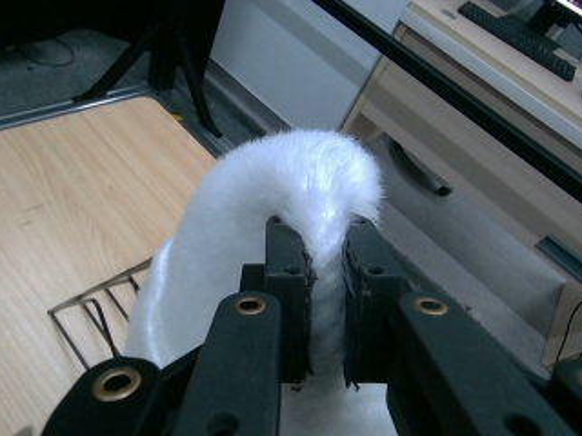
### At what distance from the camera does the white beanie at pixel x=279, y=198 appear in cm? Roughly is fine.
12 centimetres

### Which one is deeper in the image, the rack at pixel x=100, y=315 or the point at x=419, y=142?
the point at x=419, y=142

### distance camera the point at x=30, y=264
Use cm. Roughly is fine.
45 centimetres

